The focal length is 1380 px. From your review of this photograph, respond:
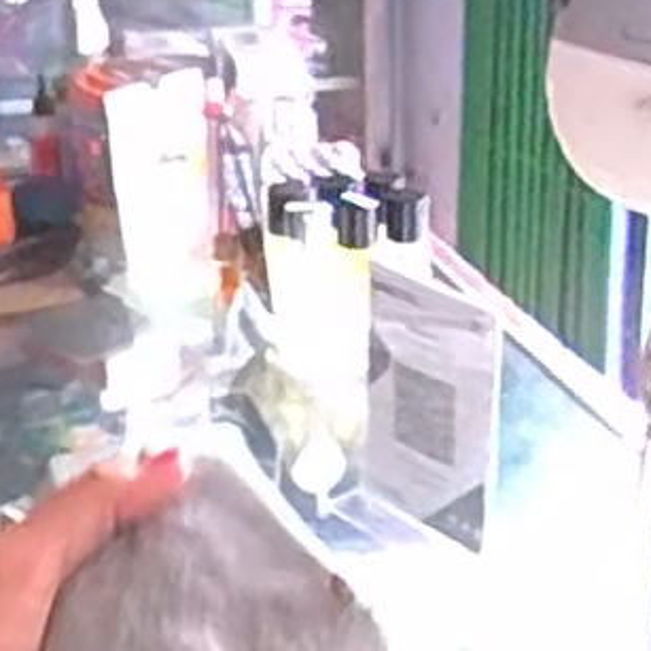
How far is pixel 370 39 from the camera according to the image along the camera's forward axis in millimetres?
2048

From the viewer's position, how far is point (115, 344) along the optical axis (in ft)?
4.05

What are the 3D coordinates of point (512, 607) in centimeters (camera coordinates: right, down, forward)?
(14.2, 21.1, 105.6)

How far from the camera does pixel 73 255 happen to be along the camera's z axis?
1253 mm

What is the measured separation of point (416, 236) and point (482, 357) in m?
0.27

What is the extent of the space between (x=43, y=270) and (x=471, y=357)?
524 millimetres

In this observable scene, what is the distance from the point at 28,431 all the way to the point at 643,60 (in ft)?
3.17

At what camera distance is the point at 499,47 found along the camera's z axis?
201.2cm

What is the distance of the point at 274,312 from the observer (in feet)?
3.50

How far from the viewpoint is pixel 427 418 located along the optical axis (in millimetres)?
803

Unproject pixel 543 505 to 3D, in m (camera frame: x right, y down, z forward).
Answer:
(0.161, 0.132, 1.021)

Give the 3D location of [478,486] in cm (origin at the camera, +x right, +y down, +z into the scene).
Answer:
(8.7, 9.1, 78.8)

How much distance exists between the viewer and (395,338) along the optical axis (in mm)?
794

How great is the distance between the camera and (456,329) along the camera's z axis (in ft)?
2.53

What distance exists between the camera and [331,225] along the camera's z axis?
1.02 meters
